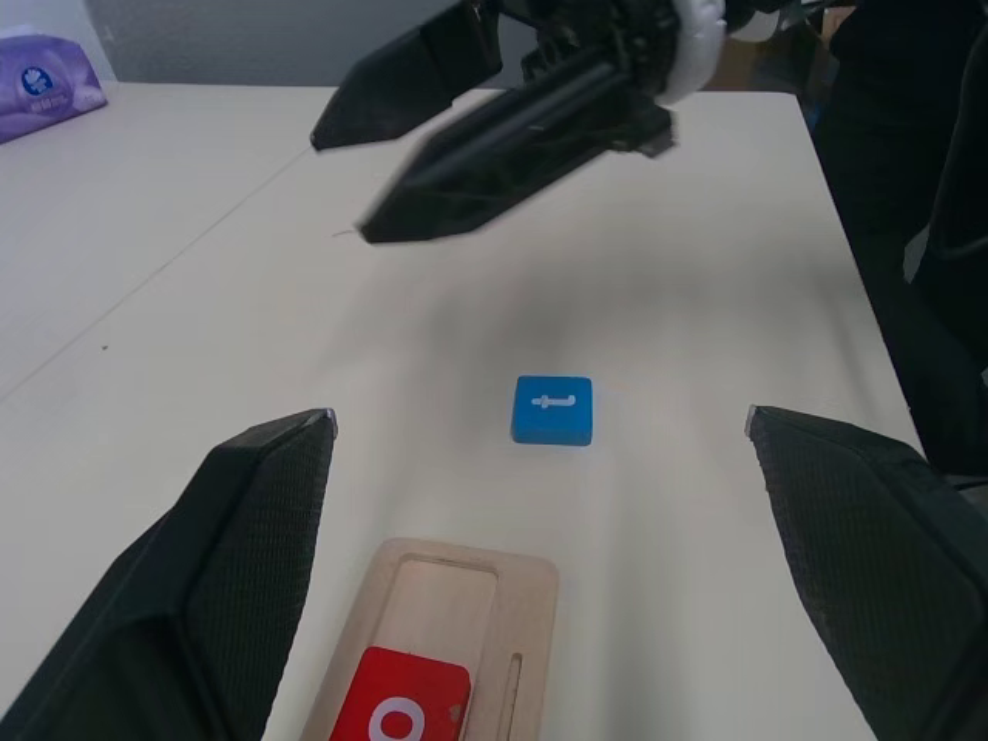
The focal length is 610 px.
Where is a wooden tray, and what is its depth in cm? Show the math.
Position in the image: (471, 609)
Endpoints: (341, 637), (546, 666)
Span in the image = √((546 − 341)² + (666 − 637)²) = 207 px
Real span ≈ 6.7 cm
Depth = focal length × real span ÷ span in the image = 610 × 6.7 ÷ 207 = 19.7 cm
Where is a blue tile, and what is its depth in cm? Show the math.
Position in the image: (553, 405)
Endpoints: (513, 409), (592, 411)
Span in the image = √((592 − 513)² + (411 − 409)²) = 79 px
Real span ≈ 3.4 cm
Depth = focal length × real span ÷ span in the image = 610 × 3.4 ÷ 79 = 26.3 cm
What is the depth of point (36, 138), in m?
0.624
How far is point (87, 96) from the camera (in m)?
0.687
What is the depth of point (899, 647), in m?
0.067
